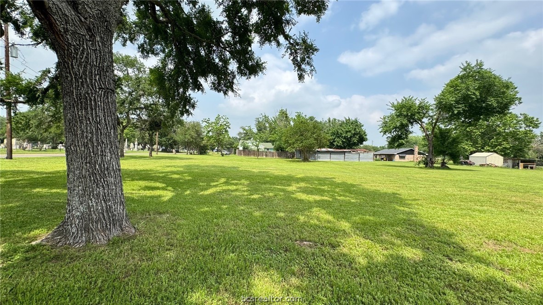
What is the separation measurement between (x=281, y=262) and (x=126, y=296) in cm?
140

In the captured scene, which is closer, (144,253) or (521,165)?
(144,253)

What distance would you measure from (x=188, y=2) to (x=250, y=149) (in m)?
48.1

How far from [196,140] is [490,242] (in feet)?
170

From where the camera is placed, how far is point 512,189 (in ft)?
26.5

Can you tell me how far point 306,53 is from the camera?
18.3 feet

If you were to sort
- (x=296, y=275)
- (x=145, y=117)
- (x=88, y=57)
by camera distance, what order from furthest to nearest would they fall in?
(x=145, y=117) > (x=88, y=57) > (x=296, y=275)

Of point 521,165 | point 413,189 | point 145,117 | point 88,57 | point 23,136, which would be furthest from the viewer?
point 23,136

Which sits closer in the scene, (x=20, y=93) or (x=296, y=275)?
(x=296, y=275)

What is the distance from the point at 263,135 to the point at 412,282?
50702 millimetres

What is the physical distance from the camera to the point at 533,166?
29.8 m

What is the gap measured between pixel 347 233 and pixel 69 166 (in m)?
3.81

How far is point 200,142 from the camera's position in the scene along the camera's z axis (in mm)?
51094

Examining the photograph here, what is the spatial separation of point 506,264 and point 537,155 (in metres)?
69.0

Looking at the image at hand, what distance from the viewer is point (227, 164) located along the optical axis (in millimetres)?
17938

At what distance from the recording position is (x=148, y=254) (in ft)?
7.86

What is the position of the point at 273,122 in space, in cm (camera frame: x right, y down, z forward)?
(42, -782, 5556)

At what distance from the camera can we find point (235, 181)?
27.0ft

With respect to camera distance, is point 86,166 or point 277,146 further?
point 277,146

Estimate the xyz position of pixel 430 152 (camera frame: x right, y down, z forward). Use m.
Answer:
(16.02, 0.02, 21.59)

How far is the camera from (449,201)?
18.5 ft

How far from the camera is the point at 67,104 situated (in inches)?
103

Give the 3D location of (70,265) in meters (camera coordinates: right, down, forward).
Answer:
(-2.00, 1.12, 2.13)
